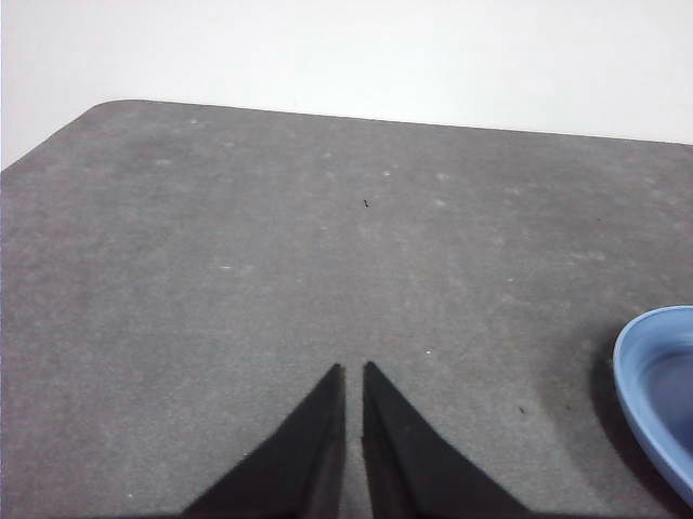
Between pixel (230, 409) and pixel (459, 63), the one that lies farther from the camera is pixel (459, 63).
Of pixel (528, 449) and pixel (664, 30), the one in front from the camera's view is pixel (528, 449).
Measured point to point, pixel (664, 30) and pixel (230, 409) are 751 millimeters apart.
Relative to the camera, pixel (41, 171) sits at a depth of 475 millimeters.
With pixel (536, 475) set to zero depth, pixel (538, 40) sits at 430 millimeters.
